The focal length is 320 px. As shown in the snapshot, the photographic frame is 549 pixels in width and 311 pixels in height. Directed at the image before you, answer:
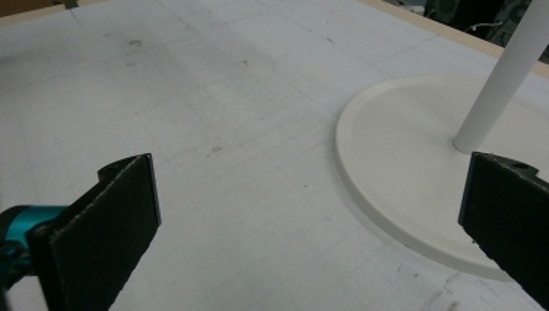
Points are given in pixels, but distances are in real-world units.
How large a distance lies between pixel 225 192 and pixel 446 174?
16.4cm

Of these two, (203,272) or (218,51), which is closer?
(203,272)

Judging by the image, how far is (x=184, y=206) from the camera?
231mm

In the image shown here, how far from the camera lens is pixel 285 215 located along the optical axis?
0.225 metres

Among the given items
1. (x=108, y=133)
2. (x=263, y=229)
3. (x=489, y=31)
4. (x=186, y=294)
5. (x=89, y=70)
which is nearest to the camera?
(x=186, y=294)

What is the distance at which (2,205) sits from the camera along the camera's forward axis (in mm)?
234

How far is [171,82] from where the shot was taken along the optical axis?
1.130 ft

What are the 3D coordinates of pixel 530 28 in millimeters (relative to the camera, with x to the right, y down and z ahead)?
(147, -73, 180)

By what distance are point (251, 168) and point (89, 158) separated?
13.8cm

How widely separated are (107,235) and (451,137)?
0.269m

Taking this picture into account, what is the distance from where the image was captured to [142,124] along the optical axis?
11.65 inches

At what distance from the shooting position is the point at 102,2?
507 millimetres

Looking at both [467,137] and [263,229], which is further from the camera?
[467,137]

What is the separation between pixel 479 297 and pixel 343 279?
0.078m

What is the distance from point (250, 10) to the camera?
0.474 meters

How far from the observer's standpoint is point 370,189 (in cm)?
22.6

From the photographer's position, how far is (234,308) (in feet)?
0.596

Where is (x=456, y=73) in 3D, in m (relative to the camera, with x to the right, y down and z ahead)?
(0.202, -0.091, 0.349)

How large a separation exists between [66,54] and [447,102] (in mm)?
437

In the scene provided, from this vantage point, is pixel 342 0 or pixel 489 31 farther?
pixel 489 31

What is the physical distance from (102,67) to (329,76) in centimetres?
26.1

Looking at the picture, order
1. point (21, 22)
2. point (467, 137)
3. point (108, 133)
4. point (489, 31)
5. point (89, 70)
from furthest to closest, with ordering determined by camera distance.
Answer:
1. point (489, 31)
2. point (21, 22)
3. point (89, 70)
4. point (108, 133)
5. point (467, 137)

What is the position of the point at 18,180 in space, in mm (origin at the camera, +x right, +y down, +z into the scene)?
(-204, 20, 250)
